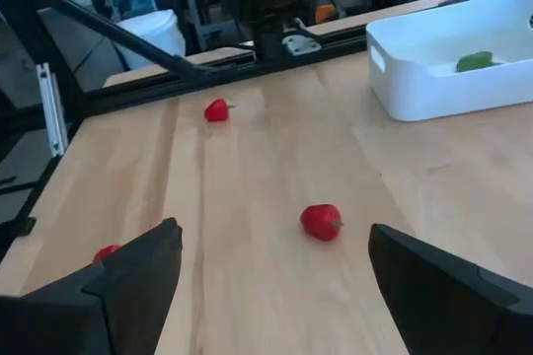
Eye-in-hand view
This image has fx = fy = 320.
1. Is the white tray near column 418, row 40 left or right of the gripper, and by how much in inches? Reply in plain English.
8.6 in right, roughly.
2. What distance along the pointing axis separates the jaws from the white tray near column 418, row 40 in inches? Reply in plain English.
The white tray near column 418, row 40: 15.0 in.
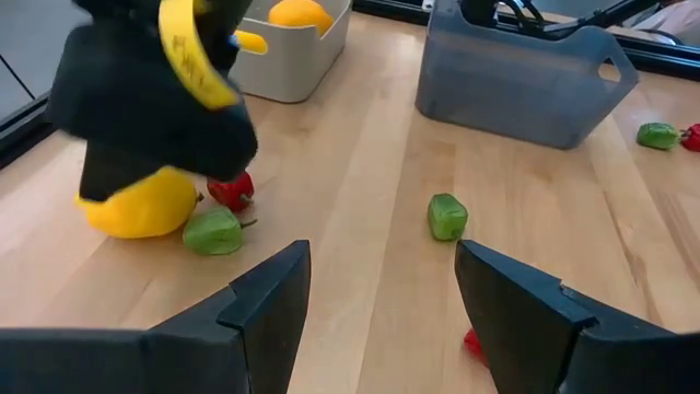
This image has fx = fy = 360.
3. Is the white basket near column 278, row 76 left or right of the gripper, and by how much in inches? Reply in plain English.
3.3 in left, roughly.
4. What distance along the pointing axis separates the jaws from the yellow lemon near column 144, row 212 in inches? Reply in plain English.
The yellow lemon near column 144, row 212: 4.2 in.
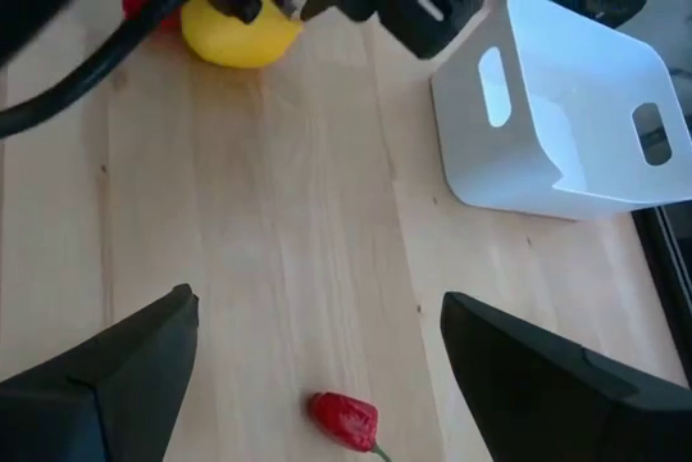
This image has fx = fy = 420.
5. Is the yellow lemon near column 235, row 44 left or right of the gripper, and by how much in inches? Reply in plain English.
1.6 in left, roughly.
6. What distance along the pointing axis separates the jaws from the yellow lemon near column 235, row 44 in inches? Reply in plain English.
The yellow lemon near column 235, row 44: 6.5 in.
